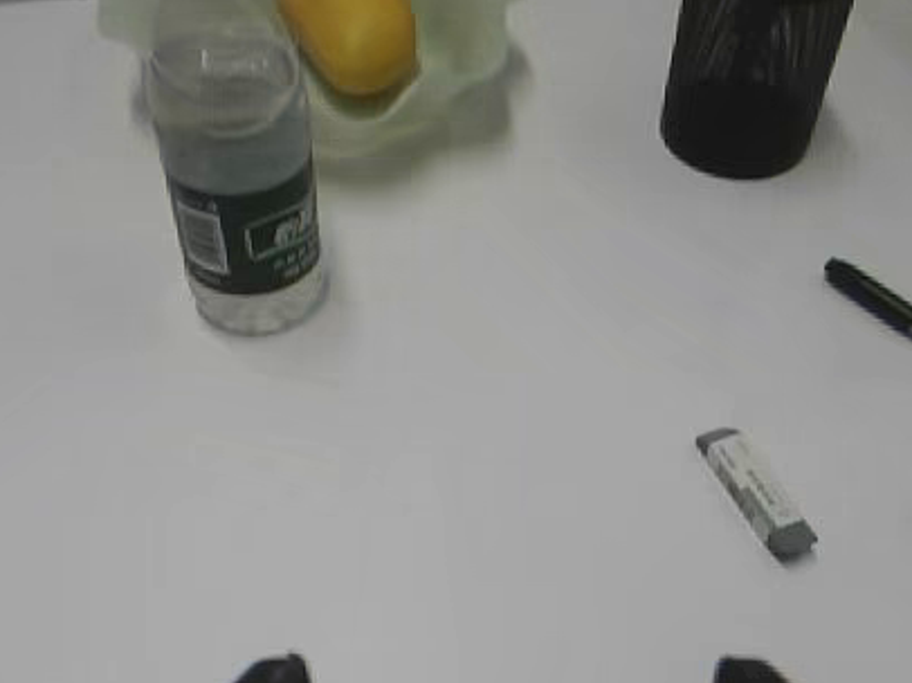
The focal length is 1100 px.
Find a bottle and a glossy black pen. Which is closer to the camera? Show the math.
Bottle: pixel (221, 75), depth ≈ 38.8 cm
Glossy black pen: pixel (899, 313), depth ≈ 49.0 cm
Depths: 38.8 < 49.0
Closer to the camera: bottle
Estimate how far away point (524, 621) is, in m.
0.393
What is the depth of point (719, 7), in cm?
50.6
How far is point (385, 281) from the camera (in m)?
0.500
